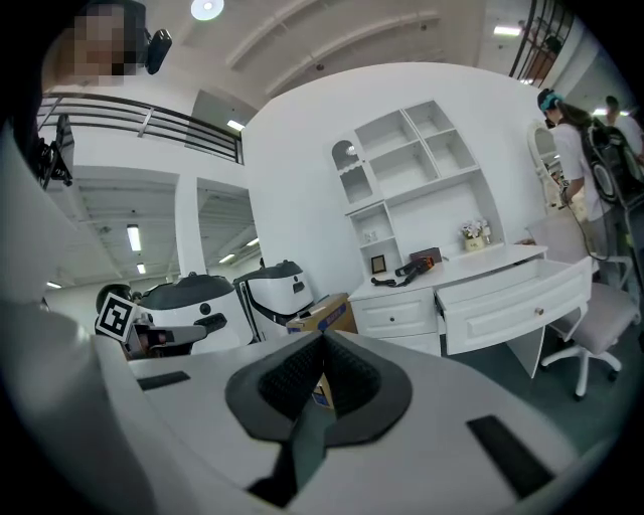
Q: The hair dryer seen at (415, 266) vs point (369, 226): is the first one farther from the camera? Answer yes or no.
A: no
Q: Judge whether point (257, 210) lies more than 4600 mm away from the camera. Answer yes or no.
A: no
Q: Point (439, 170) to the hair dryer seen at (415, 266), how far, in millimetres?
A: Roughly 654 mm in a straight line.
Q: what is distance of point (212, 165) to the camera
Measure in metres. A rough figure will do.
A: Roughly 1.62 m from the viewpoint.
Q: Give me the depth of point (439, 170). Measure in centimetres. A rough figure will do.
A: That's 76 cm.
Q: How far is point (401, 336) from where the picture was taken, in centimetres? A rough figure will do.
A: Around 64 cm.
